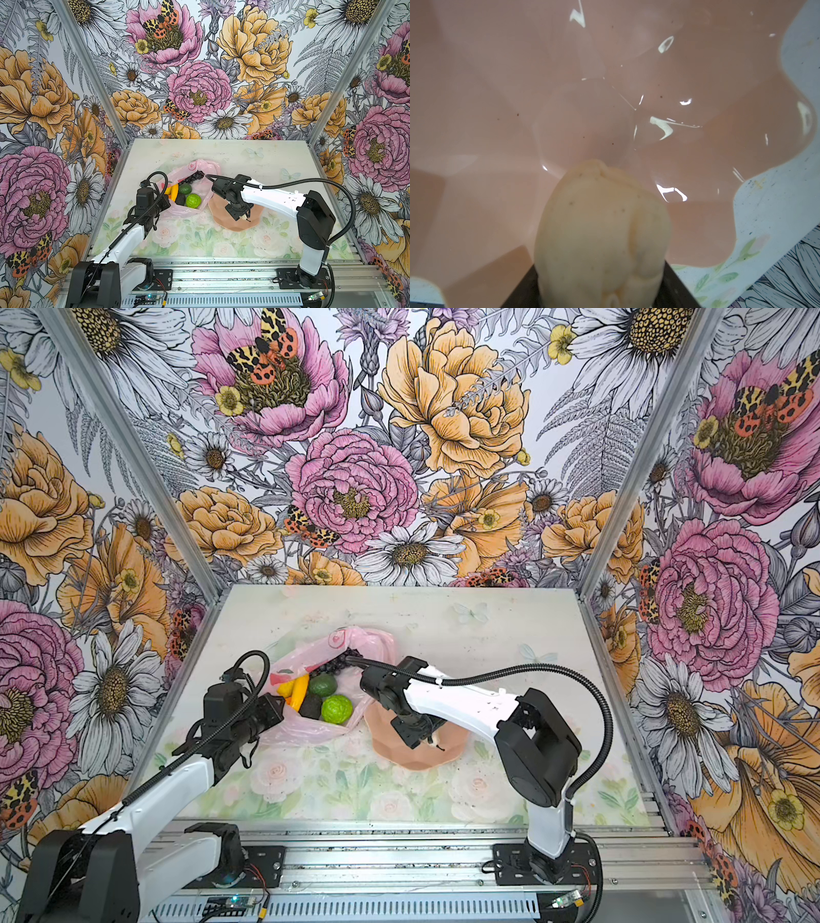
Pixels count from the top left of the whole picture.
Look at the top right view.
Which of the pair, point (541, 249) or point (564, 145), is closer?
point (541, 249)

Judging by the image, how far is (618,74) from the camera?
0.380 feet

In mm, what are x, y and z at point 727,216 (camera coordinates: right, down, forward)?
(86, 45, 138)

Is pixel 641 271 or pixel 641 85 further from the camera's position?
pixel 641 85

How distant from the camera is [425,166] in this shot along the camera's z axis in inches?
3.03

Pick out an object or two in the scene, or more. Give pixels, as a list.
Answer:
- cream fruit (604,234)

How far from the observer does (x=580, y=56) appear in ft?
0.334

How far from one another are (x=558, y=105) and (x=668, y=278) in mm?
105

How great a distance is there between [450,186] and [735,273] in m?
0.448

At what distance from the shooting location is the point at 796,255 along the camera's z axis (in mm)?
423

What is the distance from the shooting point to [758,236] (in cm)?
30.8

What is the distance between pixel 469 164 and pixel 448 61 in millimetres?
50

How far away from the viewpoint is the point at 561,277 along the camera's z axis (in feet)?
0.196

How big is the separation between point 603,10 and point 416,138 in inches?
4.17

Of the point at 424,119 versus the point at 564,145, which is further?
the point at 564,145

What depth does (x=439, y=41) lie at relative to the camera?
63mm

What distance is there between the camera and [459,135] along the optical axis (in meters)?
0.082

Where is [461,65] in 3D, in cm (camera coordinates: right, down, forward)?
(-6.6, -3.6, 7.1)
